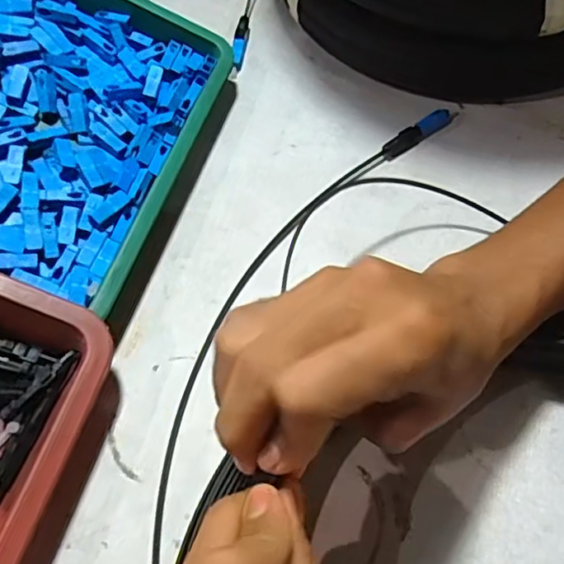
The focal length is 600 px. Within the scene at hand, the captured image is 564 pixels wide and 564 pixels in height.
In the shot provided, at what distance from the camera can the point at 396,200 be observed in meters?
0.384

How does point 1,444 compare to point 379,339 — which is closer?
point 379,339

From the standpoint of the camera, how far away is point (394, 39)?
39.7 centimetres

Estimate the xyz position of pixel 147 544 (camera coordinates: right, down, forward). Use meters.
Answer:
(-0.061, 0.122, 0.300)

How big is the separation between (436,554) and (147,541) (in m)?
0.137

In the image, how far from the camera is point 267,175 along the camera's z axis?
16.12 inches

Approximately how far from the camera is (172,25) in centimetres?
42.2

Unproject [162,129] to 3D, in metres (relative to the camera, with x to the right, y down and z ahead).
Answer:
(-0.078, -0.103, 0.402)

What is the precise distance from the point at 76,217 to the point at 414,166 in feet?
0.708

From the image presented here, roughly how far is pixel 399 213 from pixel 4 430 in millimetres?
252

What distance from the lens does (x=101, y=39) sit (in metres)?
0.420

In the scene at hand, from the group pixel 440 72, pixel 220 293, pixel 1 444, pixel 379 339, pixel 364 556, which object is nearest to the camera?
pixel 379 339

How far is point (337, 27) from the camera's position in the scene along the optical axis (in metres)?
0.421

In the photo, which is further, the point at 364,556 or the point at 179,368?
the point at 179,368

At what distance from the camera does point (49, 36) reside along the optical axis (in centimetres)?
41.0

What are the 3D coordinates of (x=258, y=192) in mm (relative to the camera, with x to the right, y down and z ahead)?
(-14, -62, 404)

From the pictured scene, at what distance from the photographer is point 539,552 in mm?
277

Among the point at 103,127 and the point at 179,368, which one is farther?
the point at 103,127

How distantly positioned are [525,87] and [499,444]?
0.258m

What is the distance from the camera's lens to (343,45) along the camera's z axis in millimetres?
432

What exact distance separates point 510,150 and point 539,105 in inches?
1.99

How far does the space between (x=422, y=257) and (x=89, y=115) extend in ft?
0.771

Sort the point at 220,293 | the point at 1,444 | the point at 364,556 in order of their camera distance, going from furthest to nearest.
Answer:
the point at 220,293 > the point at 1,444 > the point at 364,556
